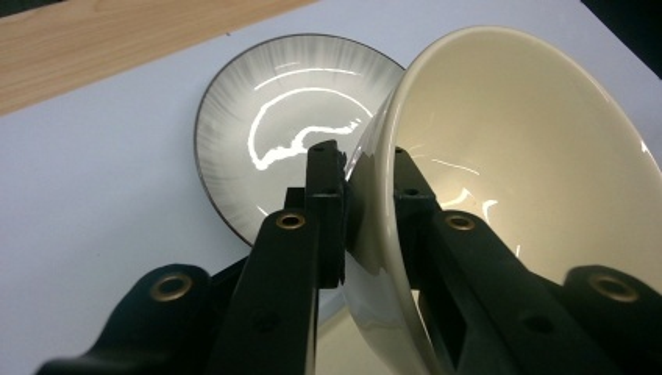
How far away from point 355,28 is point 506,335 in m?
0.319

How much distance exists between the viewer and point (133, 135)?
0.240 meters

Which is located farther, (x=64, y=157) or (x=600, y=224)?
(x=64, y=157)

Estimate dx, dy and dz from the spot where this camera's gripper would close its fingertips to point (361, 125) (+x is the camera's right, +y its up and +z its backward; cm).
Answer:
(2.0, 4.5, -16.7)

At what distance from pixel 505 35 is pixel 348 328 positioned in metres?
0.191

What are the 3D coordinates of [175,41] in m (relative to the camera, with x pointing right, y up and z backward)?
(-0.137, 0.129, -0.296)

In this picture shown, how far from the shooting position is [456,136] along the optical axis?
137 mm

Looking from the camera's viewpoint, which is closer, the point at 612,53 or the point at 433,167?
the point at 433,167

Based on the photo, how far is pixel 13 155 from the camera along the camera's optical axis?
219 mm

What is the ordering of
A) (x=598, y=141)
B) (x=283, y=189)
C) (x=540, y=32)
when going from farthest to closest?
(x=540, y=32) → (x=283, y=189) → (x=598, y=141)

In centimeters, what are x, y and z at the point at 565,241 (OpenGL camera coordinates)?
(8.6, -2.0, -12.4)

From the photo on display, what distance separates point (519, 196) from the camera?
0.138m

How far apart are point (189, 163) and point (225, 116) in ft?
0.138

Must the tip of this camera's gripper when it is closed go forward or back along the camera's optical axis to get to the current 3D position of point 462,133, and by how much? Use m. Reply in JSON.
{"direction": "forward", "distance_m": 0.027}

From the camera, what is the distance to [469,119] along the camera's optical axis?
128mm

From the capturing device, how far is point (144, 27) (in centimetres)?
29.5

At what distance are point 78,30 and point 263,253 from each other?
32.4cm

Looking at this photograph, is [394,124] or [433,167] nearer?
[394,124]

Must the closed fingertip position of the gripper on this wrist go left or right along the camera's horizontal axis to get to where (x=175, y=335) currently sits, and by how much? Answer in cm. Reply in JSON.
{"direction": "left", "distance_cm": 2.9}

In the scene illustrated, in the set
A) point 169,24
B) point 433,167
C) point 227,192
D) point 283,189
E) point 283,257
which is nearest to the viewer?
point 283,257

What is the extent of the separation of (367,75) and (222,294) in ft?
0.796

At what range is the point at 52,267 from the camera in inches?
7.91

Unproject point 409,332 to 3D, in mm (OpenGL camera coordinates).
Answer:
(17, -31, -72)

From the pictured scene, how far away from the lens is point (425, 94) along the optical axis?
0.365 feet

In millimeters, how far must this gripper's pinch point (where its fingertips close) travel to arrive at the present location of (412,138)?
44

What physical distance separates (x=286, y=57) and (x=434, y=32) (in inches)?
6.62

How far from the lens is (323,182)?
0.088 meters
